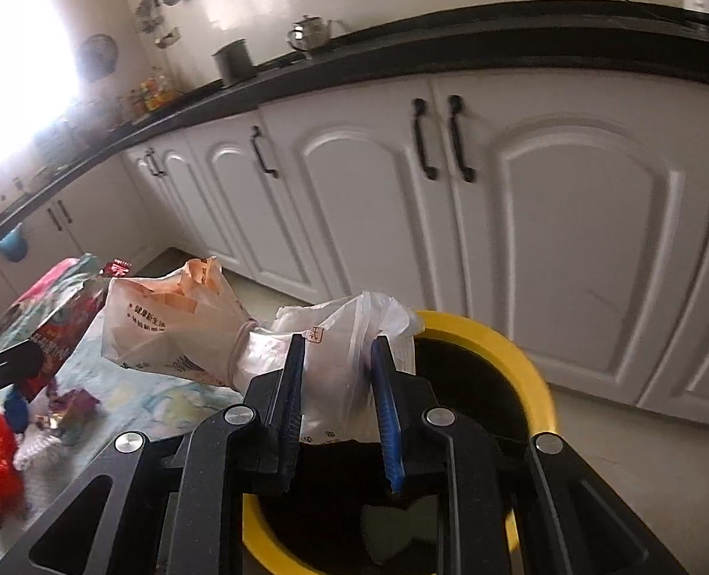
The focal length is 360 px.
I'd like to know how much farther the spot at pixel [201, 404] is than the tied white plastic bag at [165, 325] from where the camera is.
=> Around 137mm, I think.
